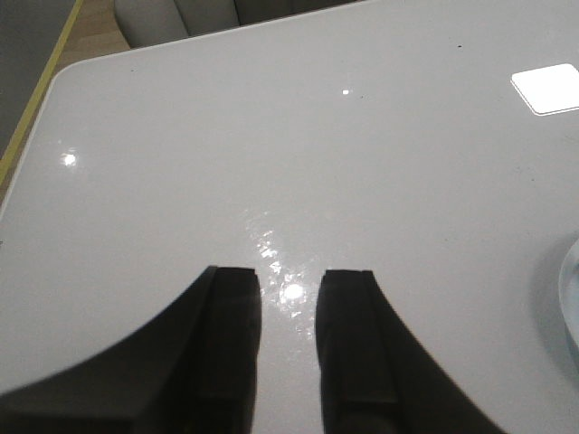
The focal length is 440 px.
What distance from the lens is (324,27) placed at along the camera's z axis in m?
0.70

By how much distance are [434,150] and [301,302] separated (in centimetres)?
23.0

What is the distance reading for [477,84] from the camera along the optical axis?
1.821 ft

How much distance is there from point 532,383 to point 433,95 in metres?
0.35

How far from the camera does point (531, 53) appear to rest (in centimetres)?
57.7

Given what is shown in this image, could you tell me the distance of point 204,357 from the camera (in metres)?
0.09

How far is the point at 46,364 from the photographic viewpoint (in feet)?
1.33

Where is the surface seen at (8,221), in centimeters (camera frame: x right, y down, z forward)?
(-33.7, 2.9, 53.5)

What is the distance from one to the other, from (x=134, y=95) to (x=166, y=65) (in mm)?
78

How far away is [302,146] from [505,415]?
337 mm

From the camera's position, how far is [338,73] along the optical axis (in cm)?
61.7

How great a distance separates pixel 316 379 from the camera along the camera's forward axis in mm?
359

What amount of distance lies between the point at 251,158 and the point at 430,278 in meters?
0.25

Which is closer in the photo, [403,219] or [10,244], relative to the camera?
[403,219]

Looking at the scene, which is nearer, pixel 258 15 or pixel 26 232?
pixel 26 232

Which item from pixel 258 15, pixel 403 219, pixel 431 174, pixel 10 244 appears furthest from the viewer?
pixel 258 15

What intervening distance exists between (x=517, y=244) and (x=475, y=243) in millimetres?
35

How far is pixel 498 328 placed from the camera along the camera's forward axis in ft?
1.19

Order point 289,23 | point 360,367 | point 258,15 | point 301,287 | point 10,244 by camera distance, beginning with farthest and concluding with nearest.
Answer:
point 258,15
point 289,23
point 10,244
point 301,287
point 360,367

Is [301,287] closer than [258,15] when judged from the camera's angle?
Yes

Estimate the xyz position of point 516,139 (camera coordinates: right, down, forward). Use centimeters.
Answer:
(24.6, -6.2, 48.7)

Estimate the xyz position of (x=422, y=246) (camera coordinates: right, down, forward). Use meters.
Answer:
(0.125, 0.047, 0.421)

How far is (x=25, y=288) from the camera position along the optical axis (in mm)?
466
